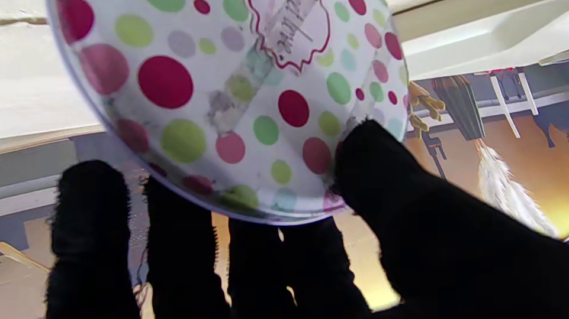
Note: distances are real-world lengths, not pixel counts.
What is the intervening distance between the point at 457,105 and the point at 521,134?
24.3 cm

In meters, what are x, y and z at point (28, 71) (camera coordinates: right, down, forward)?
(-0.243, -0.084, 0.288)

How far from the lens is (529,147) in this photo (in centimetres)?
94.0

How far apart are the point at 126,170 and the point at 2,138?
18.6 cm

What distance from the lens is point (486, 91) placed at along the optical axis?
3.077 ft

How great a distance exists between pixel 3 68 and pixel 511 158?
3.458 ft

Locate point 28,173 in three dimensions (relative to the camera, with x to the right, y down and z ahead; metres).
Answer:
(-0.395, 0.022, 0.469)

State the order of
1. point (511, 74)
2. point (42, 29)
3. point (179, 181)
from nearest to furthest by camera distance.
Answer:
point (179, 181) < point (42, 29) < point (511, 74)

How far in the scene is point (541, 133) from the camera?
0.984 meters

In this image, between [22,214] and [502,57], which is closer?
[22,214]

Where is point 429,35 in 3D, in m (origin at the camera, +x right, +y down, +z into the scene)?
(0.154, -0.133, 0.354)

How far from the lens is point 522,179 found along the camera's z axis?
88.1cm

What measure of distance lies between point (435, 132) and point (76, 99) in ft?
2.426

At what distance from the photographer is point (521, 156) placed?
91.0 centimetres

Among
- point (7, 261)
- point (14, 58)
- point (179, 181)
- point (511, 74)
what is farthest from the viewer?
point (511, 74)

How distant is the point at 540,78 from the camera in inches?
40.45

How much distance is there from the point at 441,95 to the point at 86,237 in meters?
0.905

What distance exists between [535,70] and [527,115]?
6.43 inches

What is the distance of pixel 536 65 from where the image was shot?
1.031 m

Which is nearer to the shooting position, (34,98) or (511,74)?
(34,98)

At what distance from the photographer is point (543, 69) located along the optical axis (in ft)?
3.381

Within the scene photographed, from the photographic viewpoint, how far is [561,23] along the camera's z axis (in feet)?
2.009

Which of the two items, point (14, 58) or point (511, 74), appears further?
point (511, 74)
